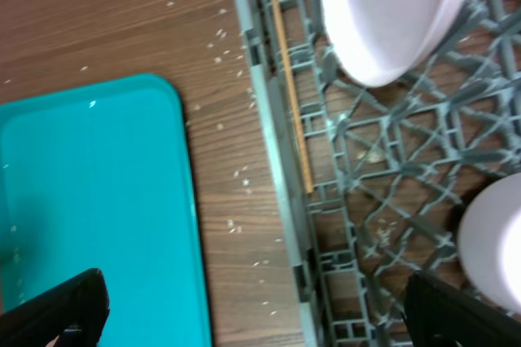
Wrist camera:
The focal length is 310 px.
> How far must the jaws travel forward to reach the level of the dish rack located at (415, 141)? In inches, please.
8.5
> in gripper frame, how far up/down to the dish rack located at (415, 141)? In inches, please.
down by 1.1
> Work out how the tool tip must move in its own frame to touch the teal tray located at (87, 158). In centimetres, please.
left by 21.9, then down by 8.0, then forward by 30.1
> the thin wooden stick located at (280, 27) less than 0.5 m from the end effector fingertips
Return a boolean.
true
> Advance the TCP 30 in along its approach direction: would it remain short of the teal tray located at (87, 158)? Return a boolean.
false
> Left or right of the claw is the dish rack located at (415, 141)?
right
